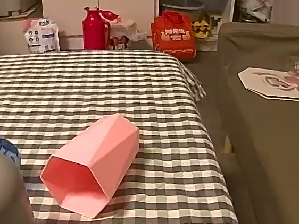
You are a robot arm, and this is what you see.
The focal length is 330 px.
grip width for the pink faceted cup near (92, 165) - 5.9 centimeters
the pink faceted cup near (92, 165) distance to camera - 26.3 centimeters
